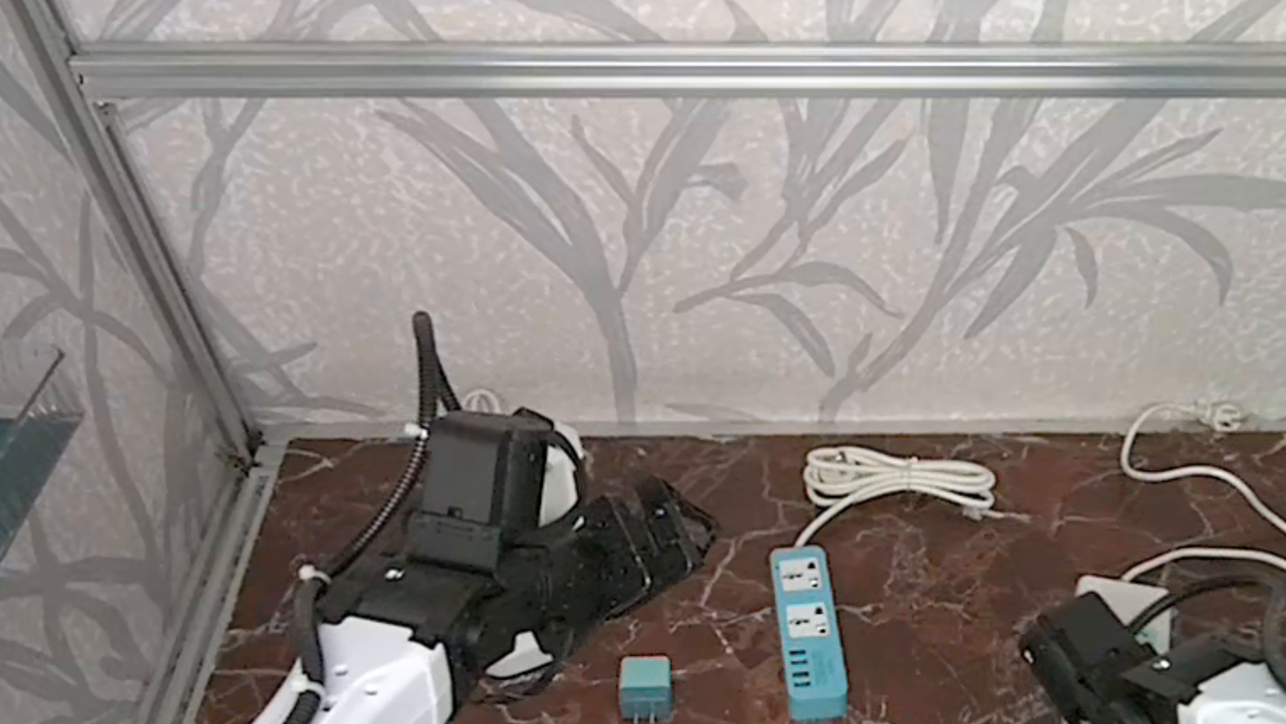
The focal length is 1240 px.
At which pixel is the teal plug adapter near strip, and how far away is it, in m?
(647, 687), 1.032 m
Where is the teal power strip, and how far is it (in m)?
(804, 609), 1.075 m
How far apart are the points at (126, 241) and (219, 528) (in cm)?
30.2
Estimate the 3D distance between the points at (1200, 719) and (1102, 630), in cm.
13.1
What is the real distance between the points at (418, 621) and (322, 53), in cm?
58.9
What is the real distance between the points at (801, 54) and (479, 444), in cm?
49.8
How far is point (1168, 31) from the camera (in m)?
0.978
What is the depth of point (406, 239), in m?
1.119
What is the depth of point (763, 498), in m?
1.199
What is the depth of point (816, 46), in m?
0.980
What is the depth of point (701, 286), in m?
1.165
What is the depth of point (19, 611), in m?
0.948
